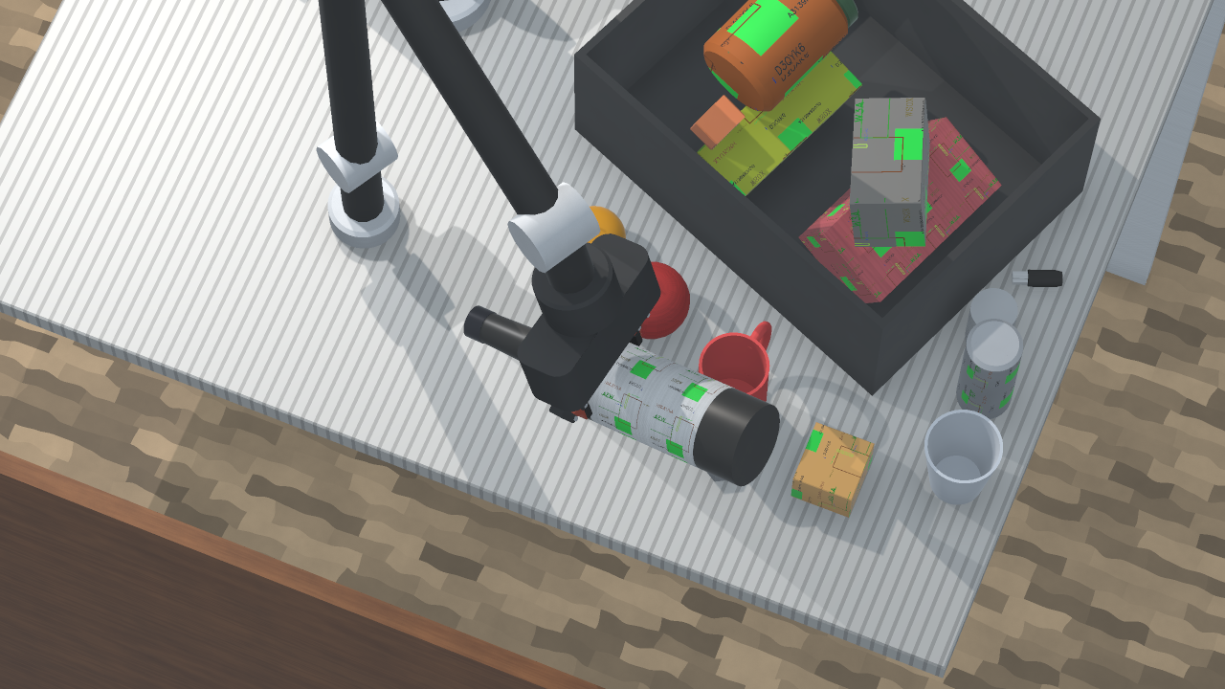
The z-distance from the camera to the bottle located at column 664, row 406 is 3.85 metres.
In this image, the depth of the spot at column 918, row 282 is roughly 4.31 metres.
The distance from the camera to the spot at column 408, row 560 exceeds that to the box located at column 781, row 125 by 0.90 metres.
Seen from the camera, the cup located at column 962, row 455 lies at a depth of 4.24 metres.
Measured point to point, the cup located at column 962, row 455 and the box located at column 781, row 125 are 0.36 metres apart.
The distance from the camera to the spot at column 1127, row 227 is 5.16 metres.
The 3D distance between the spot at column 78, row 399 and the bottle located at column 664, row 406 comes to 1.53 metres.
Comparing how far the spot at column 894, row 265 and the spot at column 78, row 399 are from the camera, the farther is the spot at column 78, row 399.
